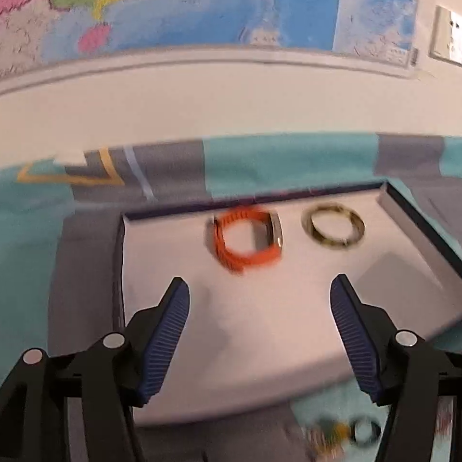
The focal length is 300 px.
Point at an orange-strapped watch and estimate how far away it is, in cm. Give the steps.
Pixel: (236, 262)
Opposite edges: (214, 248), (280, 226)
Apparent size = √((280 - 214)² + (248 - 226)²) = 70 px
Actual size ≈ 6.1 cm
Depth = focal length · actual size / apparent size = 300 · 6.1 / 70 = 26.1 cm
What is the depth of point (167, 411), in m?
0.148
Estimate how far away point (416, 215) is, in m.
0.292
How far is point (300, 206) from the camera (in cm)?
30.7
